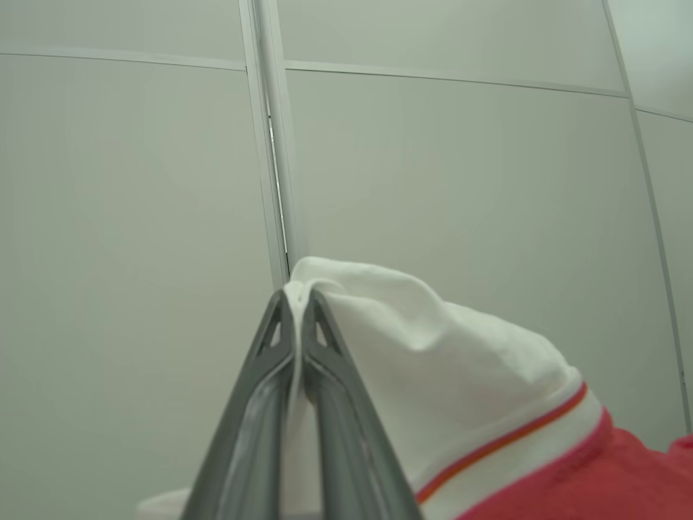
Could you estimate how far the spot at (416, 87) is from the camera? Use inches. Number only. 31.9
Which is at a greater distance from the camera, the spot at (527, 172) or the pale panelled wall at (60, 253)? spot at (527, 172)
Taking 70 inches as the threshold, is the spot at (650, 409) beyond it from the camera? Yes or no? no
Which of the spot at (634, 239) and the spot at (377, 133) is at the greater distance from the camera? spot at (634, 239)
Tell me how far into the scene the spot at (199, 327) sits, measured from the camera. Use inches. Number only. 21.5
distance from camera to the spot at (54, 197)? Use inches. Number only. 19.1
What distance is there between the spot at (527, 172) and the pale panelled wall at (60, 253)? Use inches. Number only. 38.7
